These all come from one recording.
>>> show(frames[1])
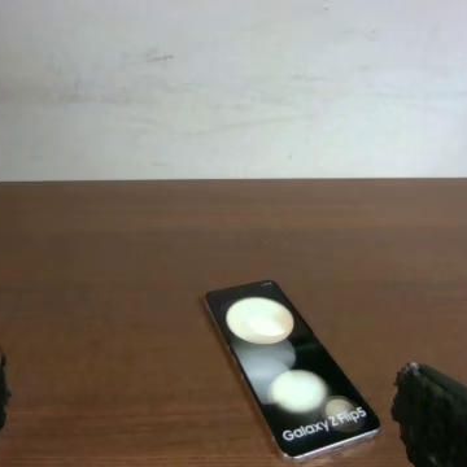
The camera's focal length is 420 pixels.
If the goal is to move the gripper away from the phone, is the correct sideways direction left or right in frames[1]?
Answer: Left
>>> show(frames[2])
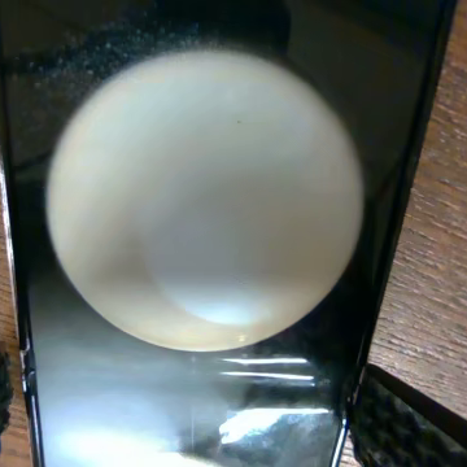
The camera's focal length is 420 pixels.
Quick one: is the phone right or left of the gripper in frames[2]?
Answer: Left
